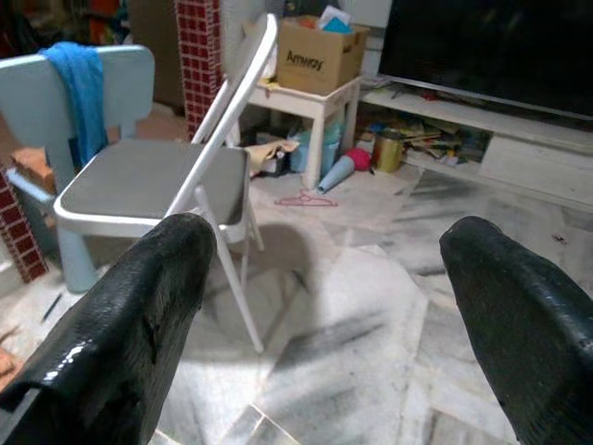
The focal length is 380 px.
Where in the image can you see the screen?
[491,47]

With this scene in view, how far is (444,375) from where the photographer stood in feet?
3.038

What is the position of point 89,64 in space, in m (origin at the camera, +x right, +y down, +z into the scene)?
(-0.449, -0.340, 0.806)

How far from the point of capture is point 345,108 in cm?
172.1

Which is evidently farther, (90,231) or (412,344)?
(412,344)

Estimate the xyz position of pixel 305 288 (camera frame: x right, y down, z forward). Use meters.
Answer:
(0.033, 0.210, 1.126)

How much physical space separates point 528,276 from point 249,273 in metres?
1.119

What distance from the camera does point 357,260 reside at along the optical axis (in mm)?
1251

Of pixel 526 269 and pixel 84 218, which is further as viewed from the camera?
pixel 84 218

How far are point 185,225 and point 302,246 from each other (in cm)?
120.4

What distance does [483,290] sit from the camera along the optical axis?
0.264ft

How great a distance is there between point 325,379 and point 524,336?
901 millimetres

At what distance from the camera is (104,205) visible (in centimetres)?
72.8

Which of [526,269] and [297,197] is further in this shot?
[297,197]

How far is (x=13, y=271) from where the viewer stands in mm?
1008

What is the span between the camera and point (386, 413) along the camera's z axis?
841mm

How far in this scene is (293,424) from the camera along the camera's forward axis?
0.803 metres

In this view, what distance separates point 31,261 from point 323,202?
100.8cm
